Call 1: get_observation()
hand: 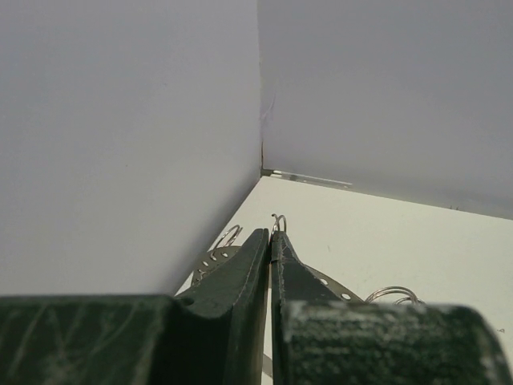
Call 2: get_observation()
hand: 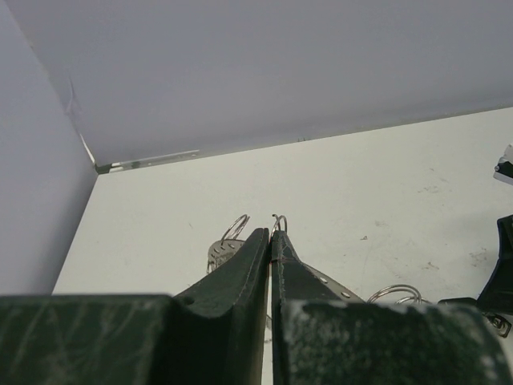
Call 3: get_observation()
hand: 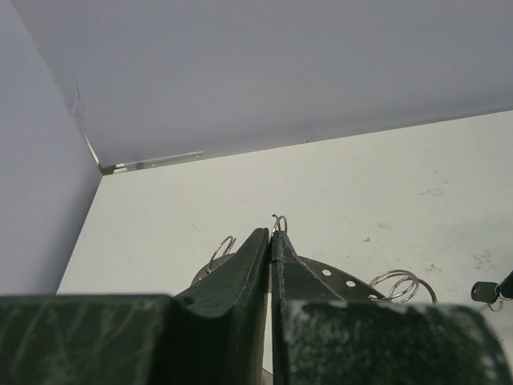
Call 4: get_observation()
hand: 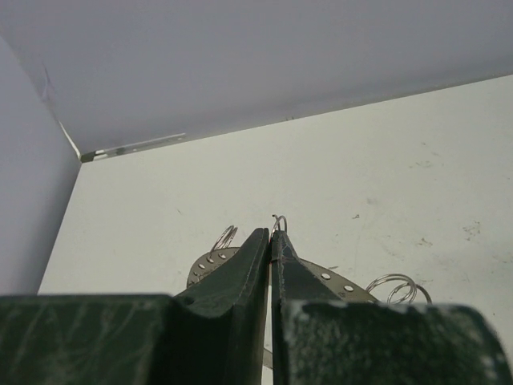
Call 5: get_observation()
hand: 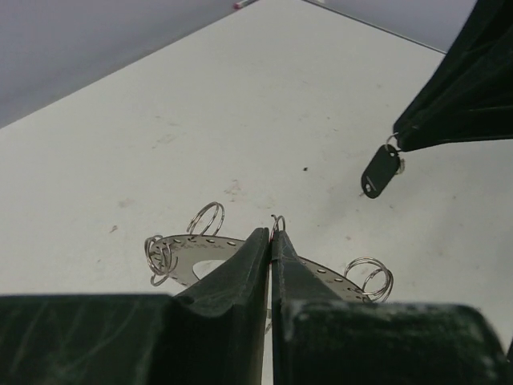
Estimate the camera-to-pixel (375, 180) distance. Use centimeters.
21.4
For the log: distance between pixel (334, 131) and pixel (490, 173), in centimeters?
23.1
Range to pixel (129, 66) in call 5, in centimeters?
65.0
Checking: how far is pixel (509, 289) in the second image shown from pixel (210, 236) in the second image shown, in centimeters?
39.3
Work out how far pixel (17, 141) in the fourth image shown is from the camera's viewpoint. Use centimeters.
55.2
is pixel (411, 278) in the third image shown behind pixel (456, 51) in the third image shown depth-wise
no
